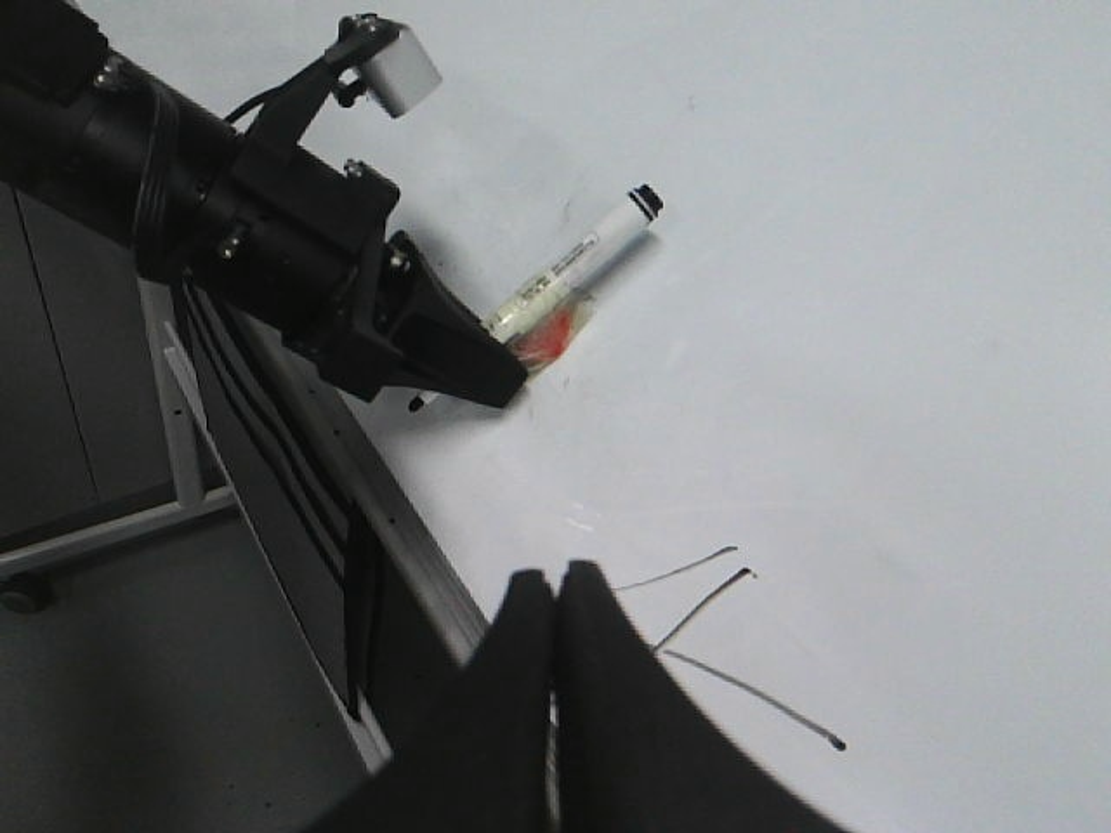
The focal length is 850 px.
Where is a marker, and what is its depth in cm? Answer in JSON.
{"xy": [545, 290], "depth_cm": 36.6}
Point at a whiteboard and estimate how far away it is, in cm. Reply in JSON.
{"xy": [839, 377], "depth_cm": 31.1}
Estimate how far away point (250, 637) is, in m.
1.322
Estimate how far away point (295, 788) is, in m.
1.164
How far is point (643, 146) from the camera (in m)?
0.394
